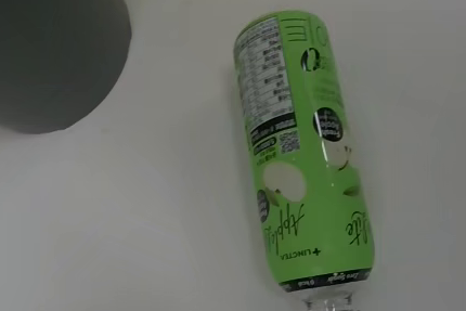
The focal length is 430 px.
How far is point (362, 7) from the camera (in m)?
0.307
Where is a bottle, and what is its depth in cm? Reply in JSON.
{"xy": [312, 214], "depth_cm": 22.9}
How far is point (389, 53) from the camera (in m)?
0.294
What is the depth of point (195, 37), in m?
0.340
